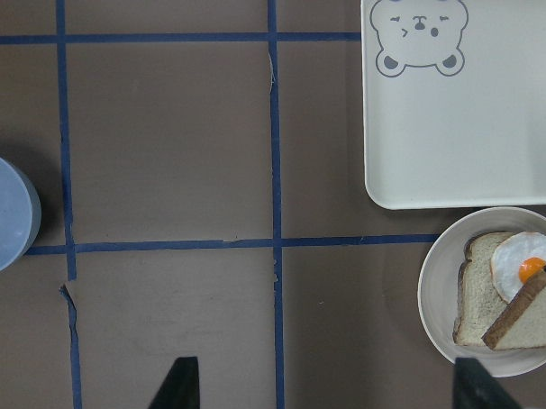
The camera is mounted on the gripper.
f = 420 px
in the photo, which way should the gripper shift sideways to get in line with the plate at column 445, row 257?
right
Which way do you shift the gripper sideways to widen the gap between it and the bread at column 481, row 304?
left
